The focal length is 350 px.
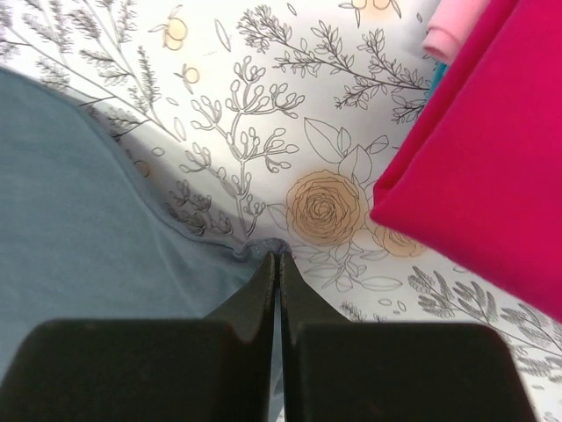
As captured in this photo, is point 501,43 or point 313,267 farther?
point 313,267

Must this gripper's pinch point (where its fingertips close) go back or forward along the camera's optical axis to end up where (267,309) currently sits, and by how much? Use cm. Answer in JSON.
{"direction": "back", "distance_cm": 6.1}

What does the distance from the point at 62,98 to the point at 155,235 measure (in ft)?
0.273

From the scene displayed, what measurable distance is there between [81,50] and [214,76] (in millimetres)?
68

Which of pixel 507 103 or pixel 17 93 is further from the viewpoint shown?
pixel 17 93

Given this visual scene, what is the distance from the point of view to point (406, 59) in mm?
145

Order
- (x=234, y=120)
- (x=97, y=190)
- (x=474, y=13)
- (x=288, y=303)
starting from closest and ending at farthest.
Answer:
(x=288, y=303), (x=474, y=13), (x=234, y=120), (x=97, y=190)

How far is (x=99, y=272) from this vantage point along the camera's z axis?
20.0cm

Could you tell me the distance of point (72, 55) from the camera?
0.166m

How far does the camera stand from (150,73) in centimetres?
16.3

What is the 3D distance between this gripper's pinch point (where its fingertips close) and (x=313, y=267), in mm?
38

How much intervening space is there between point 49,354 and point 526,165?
0.113 m

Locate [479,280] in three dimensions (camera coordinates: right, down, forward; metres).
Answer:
(0.098, 0.033, 0.170)

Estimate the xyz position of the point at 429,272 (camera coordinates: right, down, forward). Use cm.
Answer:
(7.5, 2.9, 17.2)

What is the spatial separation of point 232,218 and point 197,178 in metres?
0.027

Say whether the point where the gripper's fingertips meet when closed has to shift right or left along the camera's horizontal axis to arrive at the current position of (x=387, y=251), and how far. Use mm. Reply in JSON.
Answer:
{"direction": "right", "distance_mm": 55}

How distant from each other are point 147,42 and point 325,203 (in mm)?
113

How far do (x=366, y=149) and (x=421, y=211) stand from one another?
2.53 inches

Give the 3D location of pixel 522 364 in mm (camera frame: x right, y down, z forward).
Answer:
(127, 79, 180)

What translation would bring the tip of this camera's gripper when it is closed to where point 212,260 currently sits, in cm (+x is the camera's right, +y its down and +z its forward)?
(-3.5, 0.5, 3.7)

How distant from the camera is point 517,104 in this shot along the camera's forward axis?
0.093 metres

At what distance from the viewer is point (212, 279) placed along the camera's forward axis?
0.625 feet

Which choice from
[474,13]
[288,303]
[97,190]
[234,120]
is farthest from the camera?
[97,190]

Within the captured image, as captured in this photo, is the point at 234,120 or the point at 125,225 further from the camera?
the point at 125,225

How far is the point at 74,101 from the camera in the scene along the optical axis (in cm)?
17.3

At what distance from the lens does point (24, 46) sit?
0.551 feet

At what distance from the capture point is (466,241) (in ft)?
0.333
